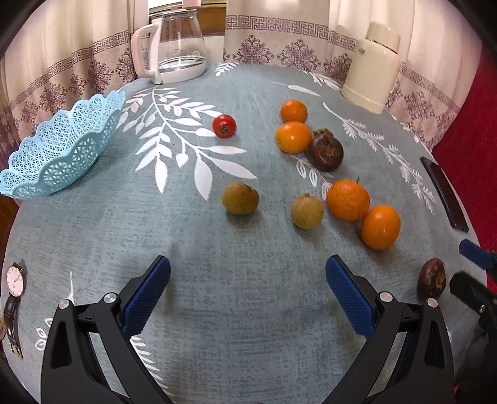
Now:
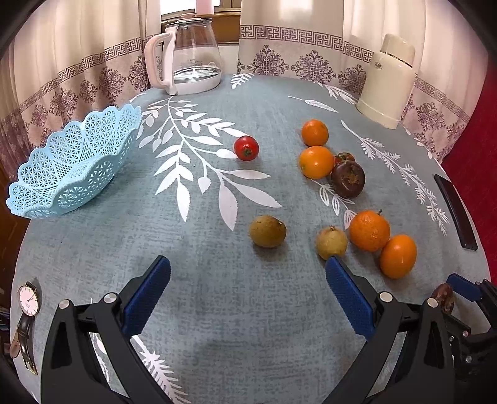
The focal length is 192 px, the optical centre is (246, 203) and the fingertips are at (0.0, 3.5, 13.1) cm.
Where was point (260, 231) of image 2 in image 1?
[231, 197]
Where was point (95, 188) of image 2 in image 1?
[79, 166]
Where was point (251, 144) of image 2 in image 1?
[228, 121]
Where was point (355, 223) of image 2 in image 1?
[331, 191]
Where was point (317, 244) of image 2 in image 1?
[292, 212]
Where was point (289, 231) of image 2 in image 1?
[262, 199]
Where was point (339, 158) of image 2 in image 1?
[317, 133]
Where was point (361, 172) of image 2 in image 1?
[338, 145]
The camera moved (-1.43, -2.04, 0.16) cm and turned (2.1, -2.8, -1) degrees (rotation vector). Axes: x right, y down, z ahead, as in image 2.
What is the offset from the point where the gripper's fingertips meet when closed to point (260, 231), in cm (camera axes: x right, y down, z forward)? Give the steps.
Same point in image 1: (231, 197)
Lens distortion: small
Corrected for the turn = (231, 197) rotated by (-2.1, 2.8, 1) degrees = (240, 204)
Shift in y = 204 - 231 = -27 px
Pixels from centre = 204 - 203 = 1 px
Depth = (focal length * move down - pixels from centre * move ahead) / shift = (192 * (-2.04) - 1 * 0.16) / (-27) = (-391.68 - 0.16) / (-27) = -391.84 / (-27) = 14.5 cm
Right of the camera = (x - centre x) * depth / focal length = (260 - 246) * 14.5 / 192 = 1.1 cm
Down from the camera = (y - centre y) * depth / focal length = (231 - 203) * 14.5 / 192 = 2.1 cm
Offset = (right, down, depth) - fingertips = (1.1, 2.1, 14.5) - (0.0, 3.5, 13.1) = (1.1, -1.4, 1.4) cm
Between the fingers? no
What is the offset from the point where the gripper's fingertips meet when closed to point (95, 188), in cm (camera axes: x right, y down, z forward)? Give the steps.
Same point in image 1: (79, 166)
Lens distortion: too large to triangulate
Depth by eye: about 13.9 cm
Right of the camera: about -14.3 cm
Down from the camera: about -1.4 cm
Offset = (right, down, depth) - fingertips = (-14.3, -1.4, 13.9) - (0.0, 3.5, 13.1) = (-14.3, -4.9, 0.8) cm
Between the fingers? no
